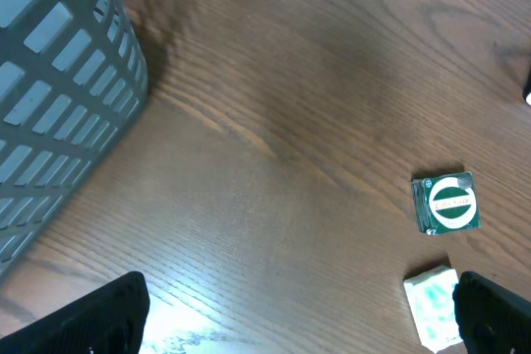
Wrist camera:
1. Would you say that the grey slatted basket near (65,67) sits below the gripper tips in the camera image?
No
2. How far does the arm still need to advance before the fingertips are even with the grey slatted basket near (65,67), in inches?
Around 4.4 inches
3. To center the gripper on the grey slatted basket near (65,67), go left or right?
Left
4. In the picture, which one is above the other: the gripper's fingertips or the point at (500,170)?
The point at (500,170)
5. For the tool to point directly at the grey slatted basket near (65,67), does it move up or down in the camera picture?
Up
